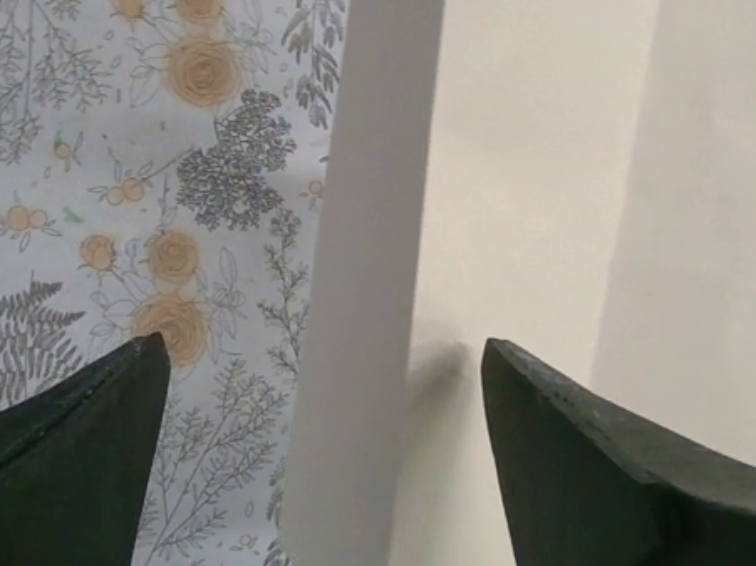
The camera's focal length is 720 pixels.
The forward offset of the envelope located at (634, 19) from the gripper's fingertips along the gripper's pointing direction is 7.1 centimetres.
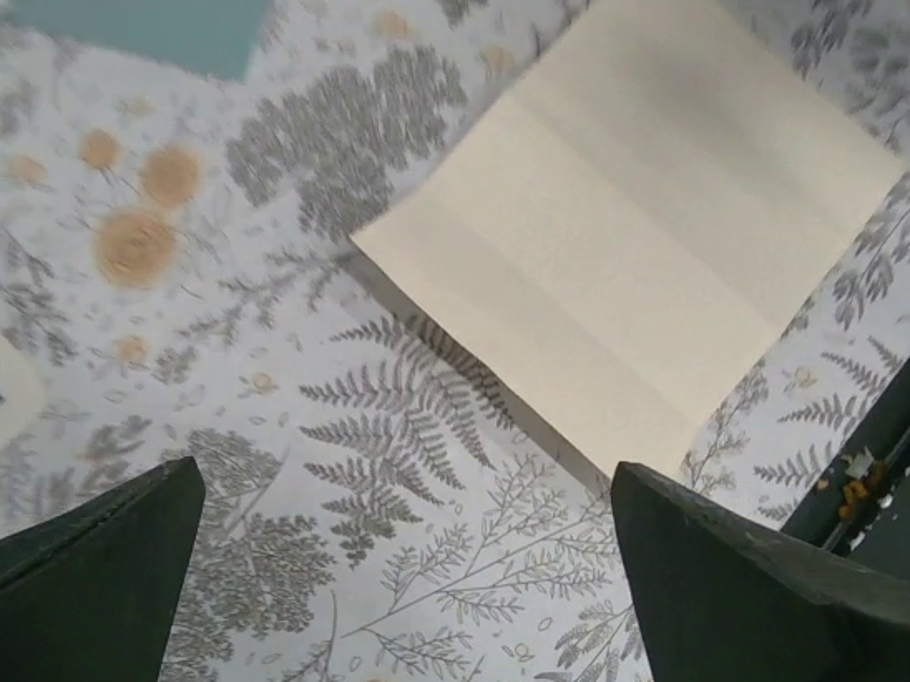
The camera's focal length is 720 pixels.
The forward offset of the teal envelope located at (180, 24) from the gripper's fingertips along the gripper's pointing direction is 30.5 centimetres.
